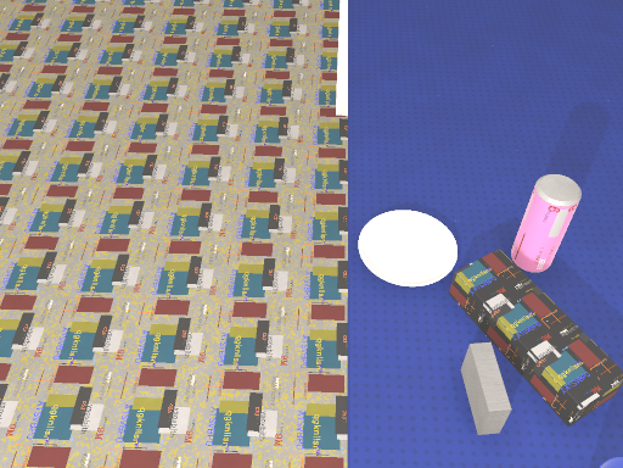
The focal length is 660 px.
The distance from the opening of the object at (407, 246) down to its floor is 0.9 cm.
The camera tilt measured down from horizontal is 49 deg.
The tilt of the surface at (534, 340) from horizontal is 0 deg.
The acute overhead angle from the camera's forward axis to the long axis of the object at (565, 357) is 31 deg.
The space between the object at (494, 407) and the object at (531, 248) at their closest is 16.2 cm.
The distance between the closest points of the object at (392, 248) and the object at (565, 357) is 1.8 cm.
